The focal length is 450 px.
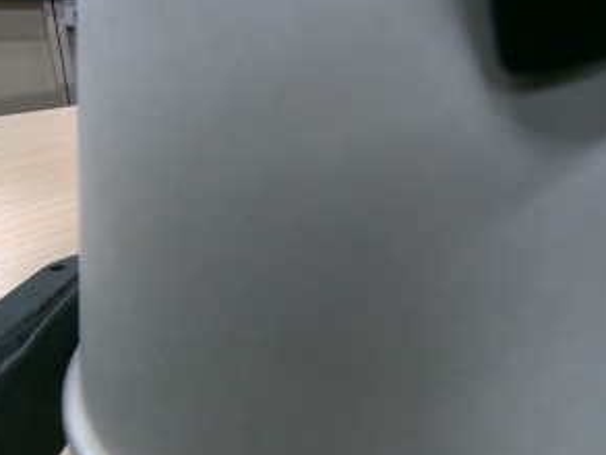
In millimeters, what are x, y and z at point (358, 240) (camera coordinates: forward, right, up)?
(43, 5, -1)

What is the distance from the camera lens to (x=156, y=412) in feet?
0.17

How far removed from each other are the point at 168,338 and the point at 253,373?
1.1 centimetres

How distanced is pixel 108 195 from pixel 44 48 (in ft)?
5.75

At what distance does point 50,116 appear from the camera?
18.75 inches

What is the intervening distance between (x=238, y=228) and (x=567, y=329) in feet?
0.12

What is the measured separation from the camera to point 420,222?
0.04 m

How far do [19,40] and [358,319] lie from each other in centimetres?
175.0

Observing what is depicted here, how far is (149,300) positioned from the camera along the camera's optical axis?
0.05 metres

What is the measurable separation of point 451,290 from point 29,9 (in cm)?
175.6

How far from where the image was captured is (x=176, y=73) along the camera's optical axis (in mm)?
42

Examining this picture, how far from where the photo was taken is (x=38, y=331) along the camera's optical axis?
0.06 metres

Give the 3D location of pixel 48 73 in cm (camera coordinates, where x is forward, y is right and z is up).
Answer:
(151.3, -87.1, 52.7)

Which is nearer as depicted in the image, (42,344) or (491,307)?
(491,307)

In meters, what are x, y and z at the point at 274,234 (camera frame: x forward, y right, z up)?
(0.043, -0.003, -0.001)

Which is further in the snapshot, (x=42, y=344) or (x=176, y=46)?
(x=42, y=344)

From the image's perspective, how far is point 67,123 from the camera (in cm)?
46.2

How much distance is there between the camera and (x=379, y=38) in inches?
1.50

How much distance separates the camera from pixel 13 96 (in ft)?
4.80

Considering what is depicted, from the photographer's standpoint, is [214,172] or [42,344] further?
[42,344]
